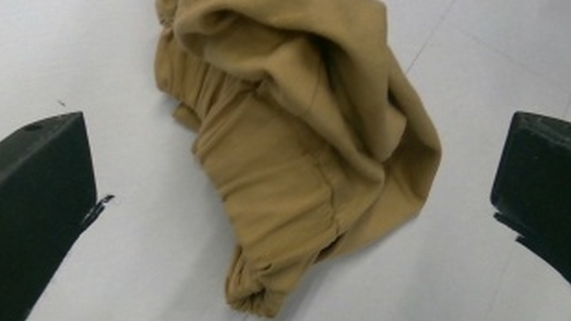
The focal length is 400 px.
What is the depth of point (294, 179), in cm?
14.1
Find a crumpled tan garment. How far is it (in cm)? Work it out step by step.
Pixel: (292, 126)
Edge pixels: (198, 134), (400, 68)
Span in pixels = √((400 − 198)² + (134 − 68)²) = 213 px
Actual span ≈ 8.0 cm
Distance from the camera = focal length × actual span ÷ span in pixels = 400 × 8.0 ÷ 213 = 15.0 cm
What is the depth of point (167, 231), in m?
0.18
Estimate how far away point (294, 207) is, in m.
0.14
